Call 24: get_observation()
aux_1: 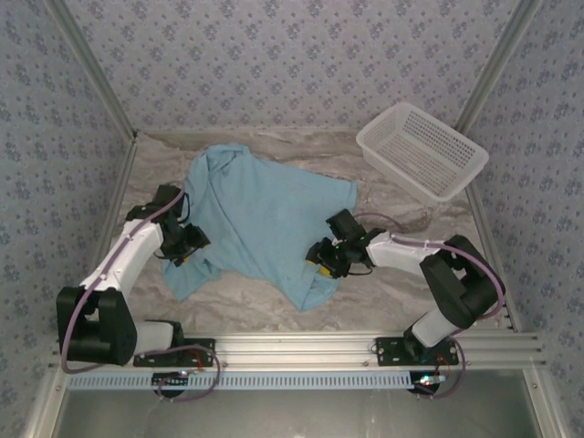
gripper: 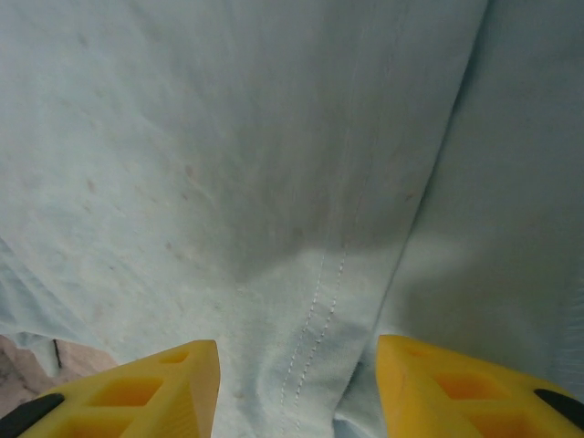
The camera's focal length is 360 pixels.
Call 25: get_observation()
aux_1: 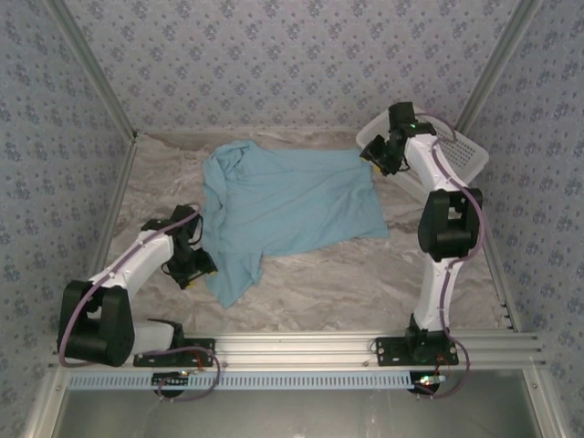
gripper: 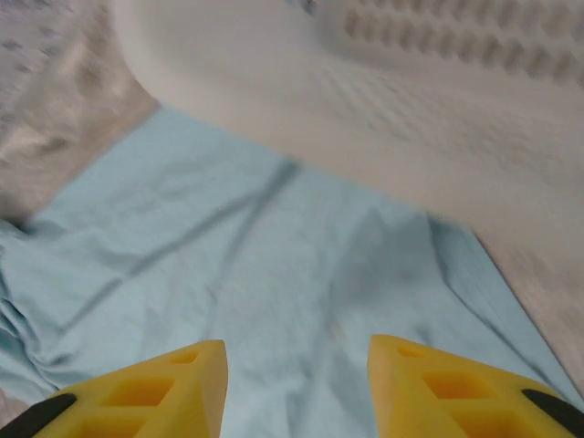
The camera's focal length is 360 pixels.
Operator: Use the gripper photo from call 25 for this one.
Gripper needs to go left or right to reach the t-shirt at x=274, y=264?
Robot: left
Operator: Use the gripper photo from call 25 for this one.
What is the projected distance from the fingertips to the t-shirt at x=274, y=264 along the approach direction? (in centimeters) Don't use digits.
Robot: thirteen centimetres
